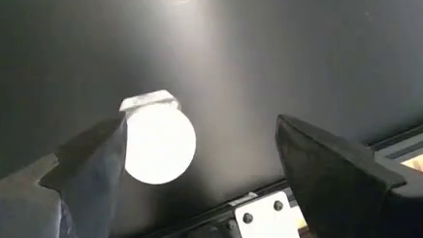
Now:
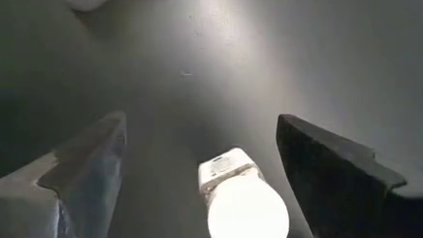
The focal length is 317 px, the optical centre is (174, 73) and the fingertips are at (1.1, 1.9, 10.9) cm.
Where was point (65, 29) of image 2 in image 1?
out of view
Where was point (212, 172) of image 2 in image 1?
[135, 102]
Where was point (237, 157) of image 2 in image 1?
[161, 95]
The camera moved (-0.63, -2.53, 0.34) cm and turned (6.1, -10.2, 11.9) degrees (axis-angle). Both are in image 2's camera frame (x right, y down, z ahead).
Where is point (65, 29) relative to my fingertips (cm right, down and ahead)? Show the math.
Match in image 1: out of view, so can't triangulate
Depth ≈ 31.4 cm
Right of the camera = (x - centre x) × depth / focal length = (65 - 174) × 31.4 / 317 = -10.8 cm
Down from the camera = (y - centre y) × depth / focal length = (29 - 73) × 31.4 / 317 = -4.4 cm
Offset = (right, down, depth) - fingertips = (-10.8, -4.4, 31.4) - (1.1, 1.9, 10.9) = (-11.9, -6.3, 20.5) cm
Between the fingers? no
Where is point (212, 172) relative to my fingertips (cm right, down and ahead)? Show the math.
Match in image 1: (135, 102)
Lens distortion: small
Without the rotation = (135, 102) rotated by (-6.1, 10.2, -11.9) degrees = (202, 138)
Parallax in y = 138 - 172 = -34 px
Pixels from centre = 138 - 73 = 65 px
Depth = (focal length × move down - pixels from centre × move ahead) / parallax = (317 × (-2.53) - 65 × 0.34) / (-34) = (-802.01 - 22.1) / (-34) = -824.11 / (-34) = 24.2 cm
Right of the camera = (x - centre x) × depth / focal length = (212 - 174) × 24.2 / 317 = 2.9 cm
Down from the camera = (y - centre y) × depth / focal length = (172 - 73) × 24.2 / 317 = 7.6 cm
Offset = (right, down, depth) - fingertips = (2.9, 7.6, 24.2) - (1.1, 1.9, 10.9) = (1.8, 5.7, 13.3) cm
Between the fingers? no
